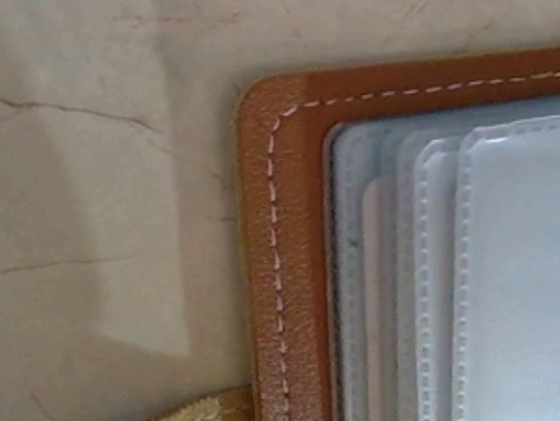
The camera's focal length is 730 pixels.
point column 131, row 189 depth value (millimetres): 88
depth reading for point column 10, row 112 (millimetres): 81
depth to point column 508, row 123 (millimetres): 87
point column 306, row 377 distance from viewpoint (millimetres): 97
point column 157, row 144 z-depth (millimetres): 87
range to point column 533, row 330 (millimetres): 94
